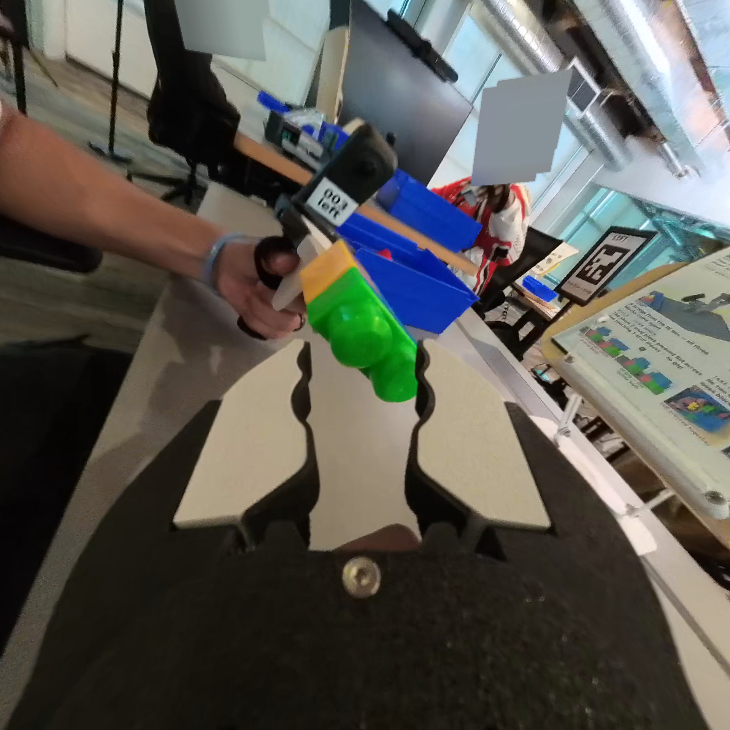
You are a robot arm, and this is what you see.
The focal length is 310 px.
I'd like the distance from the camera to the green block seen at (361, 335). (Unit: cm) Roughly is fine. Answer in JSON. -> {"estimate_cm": 12}
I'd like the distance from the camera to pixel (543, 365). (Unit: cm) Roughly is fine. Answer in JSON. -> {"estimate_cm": 398}
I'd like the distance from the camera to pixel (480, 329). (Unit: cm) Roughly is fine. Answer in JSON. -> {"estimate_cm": 83}
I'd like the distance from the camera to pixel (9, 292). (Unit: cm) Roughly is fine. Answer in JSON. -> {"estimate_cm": 102}
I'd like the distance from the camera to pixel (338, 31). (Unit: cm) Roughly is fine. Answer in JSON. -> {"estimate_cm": 93}
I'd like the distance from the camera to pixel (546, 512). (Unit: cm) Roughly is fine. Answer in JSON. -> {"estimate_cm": 6}
